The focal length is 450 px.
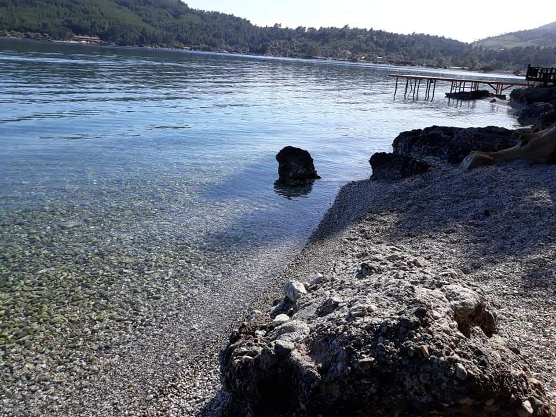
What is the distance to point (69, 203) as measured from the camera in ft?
40.1

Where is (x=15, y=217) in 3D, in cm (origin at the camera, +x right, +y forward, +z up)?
(-637, 1095, -22)

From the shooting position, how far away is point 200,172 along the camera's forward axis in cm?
1688

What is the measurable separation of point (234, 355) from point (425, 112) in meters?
44.0

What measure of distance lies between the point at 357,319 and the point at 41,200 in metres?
11.1

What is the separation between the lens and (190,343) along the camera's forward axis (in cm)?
643

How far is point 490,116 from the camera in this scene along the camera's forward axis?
133 ft

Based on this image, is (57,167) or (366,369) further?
(57,167)

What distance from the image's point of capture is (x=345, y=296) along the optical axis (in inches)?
179

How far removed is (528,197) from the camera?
1037 cm

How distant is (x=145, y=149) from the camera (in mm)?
20250

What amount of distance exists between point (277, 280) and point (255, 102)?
3549 cm

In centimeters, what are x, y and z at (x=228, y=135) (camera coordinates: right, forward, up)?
(-280, 2548, 415)

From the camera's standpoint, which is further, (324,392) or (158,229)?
(158,229)

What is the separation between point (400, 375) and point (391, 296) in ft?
3.02

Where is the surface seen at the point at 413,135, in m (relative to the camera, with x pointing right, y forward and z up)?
(6.22, 20.70, 3.37)

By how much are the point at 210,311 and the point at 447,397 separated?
4.78m

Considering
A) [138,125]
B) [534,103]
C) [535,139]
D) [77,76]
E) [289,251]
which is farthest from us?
[77,76]

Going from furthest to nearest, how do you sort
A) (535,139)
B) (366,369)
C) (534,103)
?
(534,103)
(535,139)
(366,369)

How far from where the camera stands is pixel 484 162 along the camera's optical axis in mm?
14398

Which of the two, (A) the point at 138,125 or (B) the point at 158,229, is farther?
(A) the point at 138,125

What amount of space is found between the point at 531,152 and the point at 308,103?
30952 millimetres

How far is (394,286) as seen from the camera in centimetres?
426
